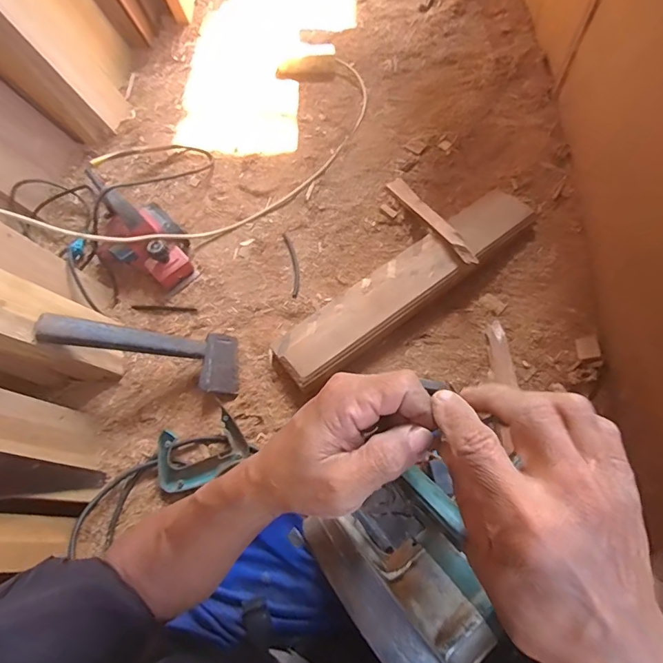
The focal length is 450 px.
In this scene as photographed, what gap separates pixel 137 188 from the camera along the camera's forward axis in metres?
1.084

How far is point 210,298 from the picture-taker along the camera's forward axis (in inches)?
37.70

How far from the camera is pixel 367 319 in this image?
2.866ft

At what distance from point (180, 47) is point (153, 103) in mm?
227

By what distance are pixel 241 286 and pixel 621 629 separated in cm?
86.2

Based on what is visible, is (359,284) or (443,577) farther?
(359,284)

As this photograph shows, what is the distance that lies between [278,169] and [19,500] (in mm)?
859

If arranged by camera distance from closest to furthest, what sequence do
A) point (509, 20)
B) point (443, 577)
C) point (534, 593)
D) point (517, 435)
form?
point (534, 593) < point (517, 435) < point (443, 577) < point (509, 20)

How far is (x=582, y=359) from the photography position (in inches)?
32.61

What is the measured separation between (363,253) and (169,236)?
1.352 feet

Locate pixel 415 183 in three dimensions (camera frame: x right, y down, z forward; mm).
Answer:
(204, -360, 1098)

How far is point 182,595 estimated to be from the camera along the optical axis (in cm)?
37.3

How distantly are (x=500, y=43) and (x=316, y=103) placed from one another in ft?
1.789

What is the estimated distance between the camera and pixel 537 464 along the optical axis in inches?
8.79

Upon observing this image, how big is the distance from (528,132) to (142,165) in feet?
3.116

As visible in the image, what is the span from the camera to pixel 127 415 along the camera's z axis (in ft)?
2.779

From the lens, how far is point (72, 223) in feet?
3.476

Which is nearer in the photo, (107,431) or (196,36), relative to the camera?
(107,431)

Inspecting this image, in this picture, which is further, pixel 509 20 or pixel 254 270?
pixel 509 20

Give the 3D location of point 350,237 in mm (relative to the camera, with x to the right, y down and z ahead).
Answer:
(42, -211, 1010)

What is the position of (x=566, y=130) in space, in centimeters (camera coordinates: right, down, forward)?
(55.0, -47.0, 105.7)

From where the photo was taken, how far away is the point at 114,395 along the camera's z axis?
33.80 inches

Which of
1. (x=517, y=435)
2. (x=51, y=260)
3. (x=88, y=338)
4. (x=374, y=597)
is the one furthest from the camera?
(x=51, y=260)
